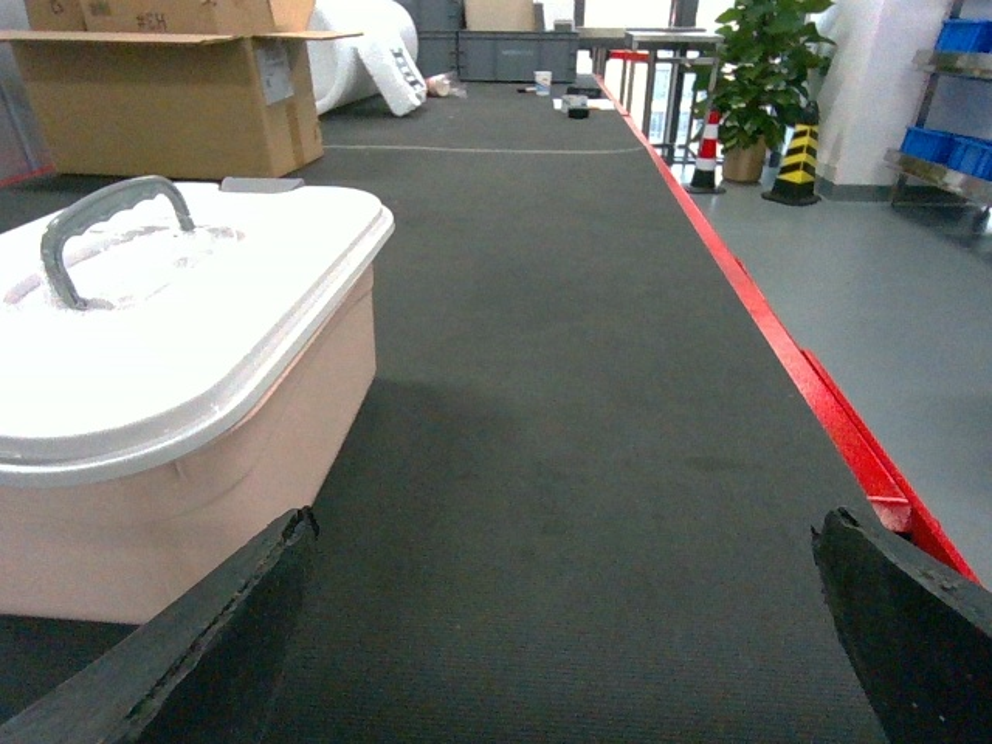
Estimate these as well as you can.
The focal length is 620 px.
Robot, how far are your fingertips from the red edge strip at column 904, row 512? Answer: 431 millimetres
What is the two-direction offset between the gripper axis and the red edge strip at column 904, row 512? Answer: 265 millimetres to the right / 224 millimetres down
